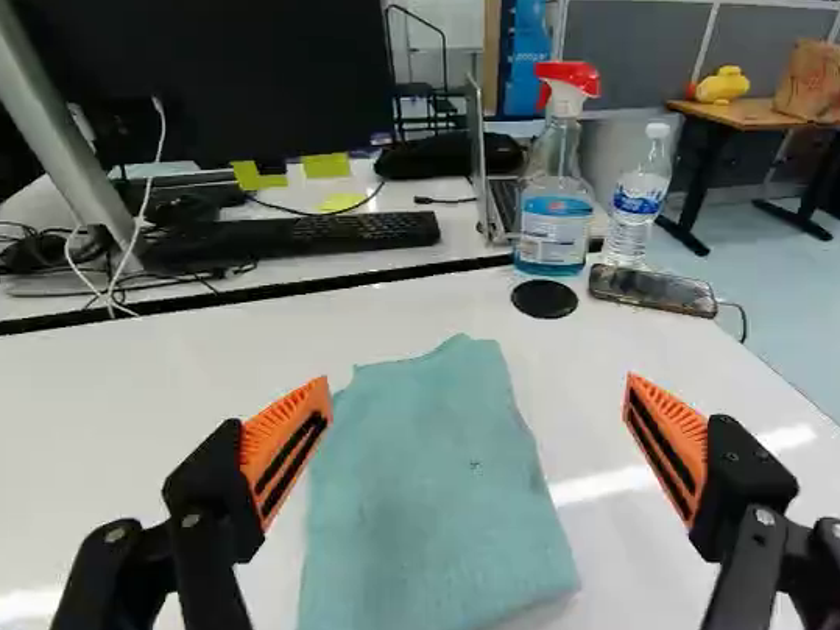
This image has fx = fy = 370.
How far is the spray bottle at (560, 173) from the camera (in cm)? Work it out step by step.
Real size ≈ 25.9 cm
Opposite edges: (549, 275), (572, 63)
Size in the image = √((572 - 549)² + (275 - 63)²) = 213 px
Distance = focal length · real size / size in the image = 370 · 25.9 / 213 = 45.0 cm
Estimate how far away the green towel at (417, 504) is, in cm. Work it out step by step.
Real size ≈ 17.8 cm
Opposite edges: (308, 541), (538, 464)
Size in the image = √((538 - 308)² + (541 - 464)²) = 243 px
Distance = focal length · real size / size in the image = 370 · 17.8 / 243 = 27.1 cm
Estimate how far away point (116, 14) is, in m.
0.409
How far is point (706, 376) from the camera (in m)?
0.396
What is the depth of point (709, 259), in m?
2.021
